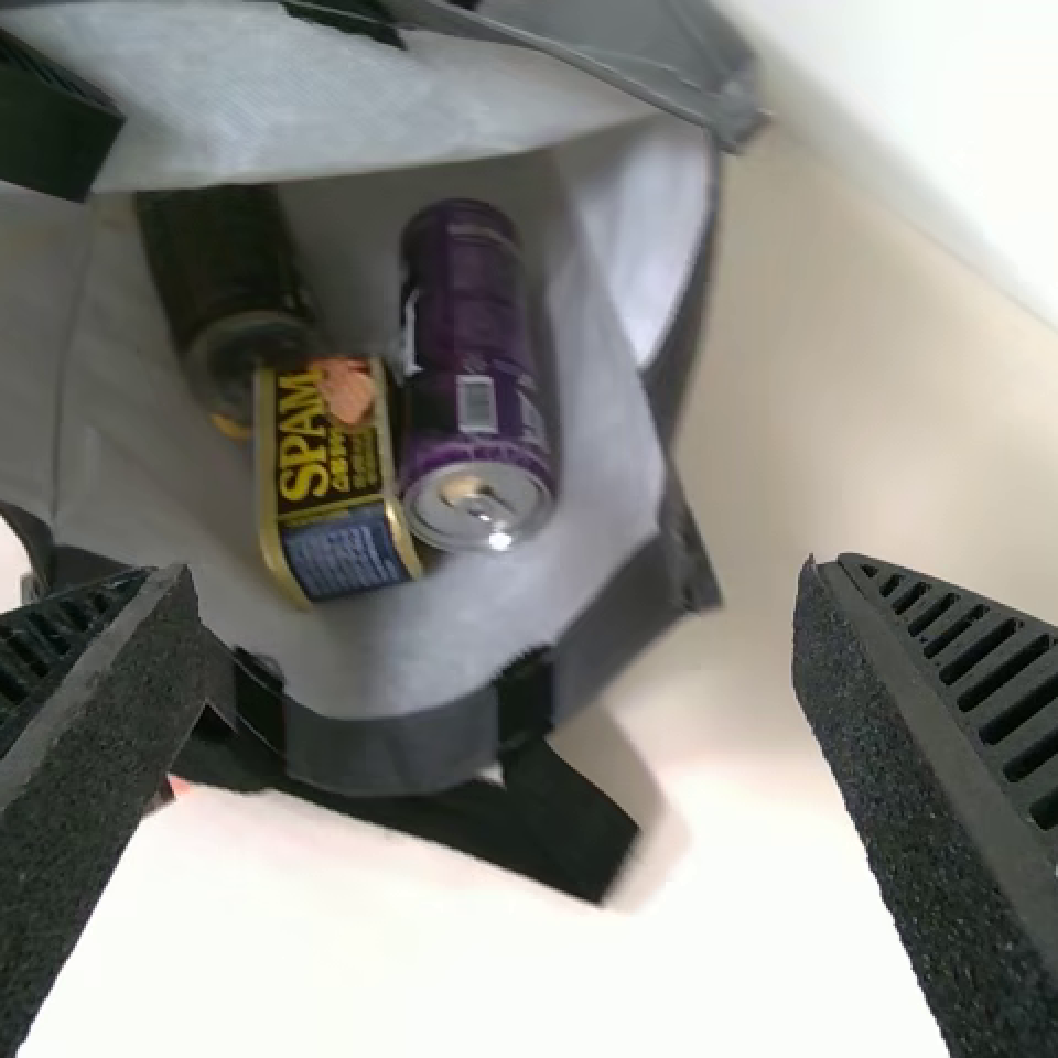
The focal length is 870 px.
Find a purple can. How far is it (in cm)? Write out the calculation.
Position in the image: (474, 468)
Edges: (411, 375), (536, 375)
Span in the image = 536 - 411 = 125 px
Physical span ≈ 4.7 cm
Depth = focal length * physical span / span in the image = 870 * 4.7 / 125 = 32.7 cm
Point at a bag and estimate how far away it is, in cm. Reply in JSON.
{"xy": [419, 131], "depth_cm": 20.5}
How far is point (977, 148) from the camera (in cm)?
35.4
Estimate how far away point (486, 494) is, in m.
0.311
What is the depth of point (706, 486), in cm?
35.1
